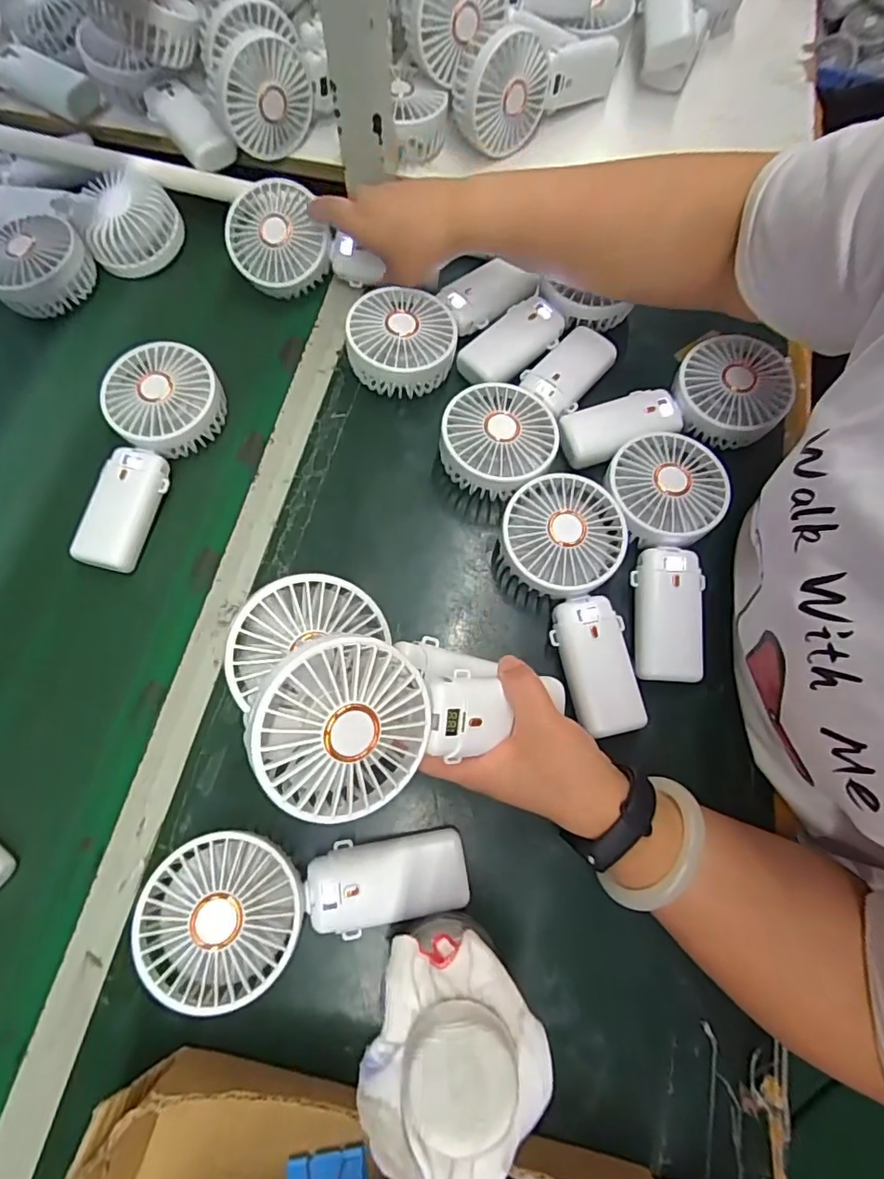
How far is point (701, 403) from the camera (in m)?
0.434
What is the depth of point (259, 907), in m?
0.305
